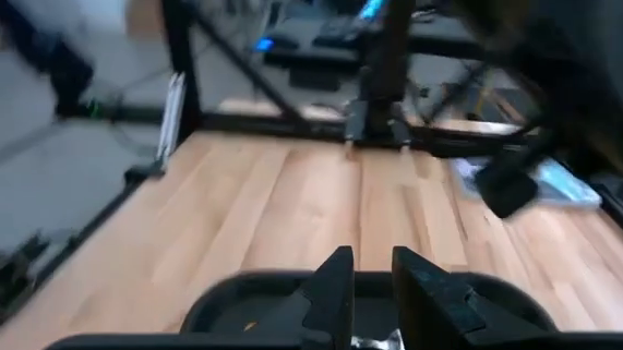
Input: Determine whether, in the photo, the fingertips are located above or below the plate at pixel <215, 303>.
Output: The fingertips appear above the plate at pixel <215, 303> in the photo.
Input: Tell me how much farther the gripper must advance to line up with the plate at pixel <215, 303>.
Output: 18.8 cm.
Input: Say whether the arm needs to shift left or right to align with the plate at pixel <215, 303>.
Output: Hmm, left.
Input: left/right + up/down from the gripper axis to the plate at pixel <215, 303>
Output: Move 13.5 cm left and 15.9 cm down.
